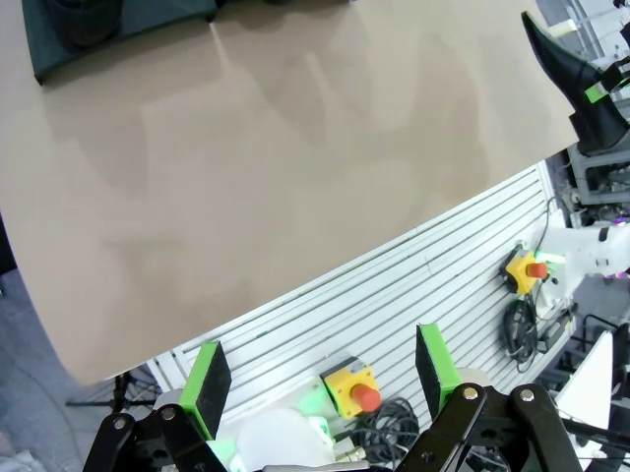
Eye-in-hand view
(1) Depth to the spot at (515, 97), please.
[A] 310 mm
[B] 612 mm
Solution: B
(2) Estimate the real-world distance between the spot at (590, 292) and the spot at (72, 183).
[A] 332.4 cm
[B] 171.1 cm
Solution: A
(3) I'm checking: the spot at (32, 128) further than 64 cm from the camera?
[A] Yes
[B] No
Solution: B
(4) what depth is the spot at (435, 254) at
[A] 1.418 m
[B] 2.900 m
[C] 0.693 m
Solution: C
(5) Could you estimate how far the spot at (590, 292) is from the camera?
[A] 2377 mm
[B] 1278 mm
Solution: A
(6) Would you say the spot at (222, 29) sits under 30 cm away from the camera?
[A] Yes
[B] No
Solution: B
